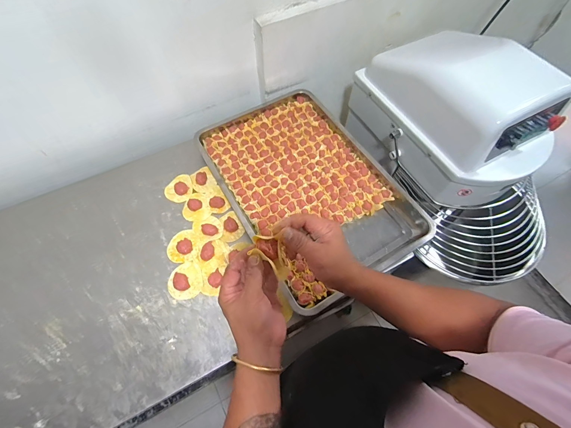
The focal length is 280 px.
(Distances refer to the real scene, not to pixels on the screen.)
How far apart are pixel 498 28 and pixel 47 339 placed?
1706 mm

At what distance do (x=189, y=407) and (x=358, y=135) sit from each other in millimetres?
1405

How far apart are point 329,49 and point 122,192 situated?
76.0 centimetres

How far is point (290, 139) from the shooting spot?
0.81 meters

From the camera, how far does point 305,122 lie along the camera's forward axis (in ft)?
2.76

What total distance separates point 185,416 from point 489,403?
4.727 feet

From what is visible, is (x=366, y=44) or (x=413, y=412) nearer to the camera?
(x=413, y=412)

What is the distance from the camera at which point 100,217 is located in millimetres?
716

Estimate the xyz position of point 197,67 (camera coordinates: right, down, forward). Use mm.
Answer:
(-241, -401, 764)

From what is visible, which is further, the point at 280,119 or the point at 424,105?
the point at 280,119

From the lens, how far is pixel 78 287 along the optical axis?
0.64 meters

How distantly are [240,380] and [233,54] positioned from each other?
31.01 inches

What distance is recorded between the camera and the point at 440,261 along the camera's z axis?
846 mm

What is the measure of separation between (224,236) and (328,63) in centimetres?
66.5

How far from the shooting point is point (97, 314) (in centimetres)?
61.3

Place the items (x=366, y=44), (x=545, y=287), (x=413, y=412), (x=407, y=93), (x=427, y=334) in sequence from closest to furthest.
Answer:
1. (x=413, y=412)
2. (x=427, y=334)
3. (x=407, y=93)
4. (x=366, y=44)
5. (x=545, y=287)

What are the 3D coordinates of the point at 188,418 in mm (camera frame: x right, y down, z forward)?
(-444, 936, 1273)

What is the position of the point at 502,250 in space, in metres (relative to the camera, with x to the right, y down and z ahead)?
(0.623, 0.105, 0.801)

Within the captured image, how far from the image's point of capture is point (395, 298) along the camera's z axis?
15.42 inches

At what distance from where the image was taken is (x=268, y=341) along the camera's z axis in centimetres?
35.6

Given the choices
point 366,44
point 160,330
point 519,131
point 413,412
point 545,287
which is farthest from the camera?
point 545,287

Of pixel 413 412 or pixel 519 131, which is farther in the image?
pixel 519 131

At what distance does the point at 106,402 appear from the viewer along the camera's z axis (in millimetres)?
536
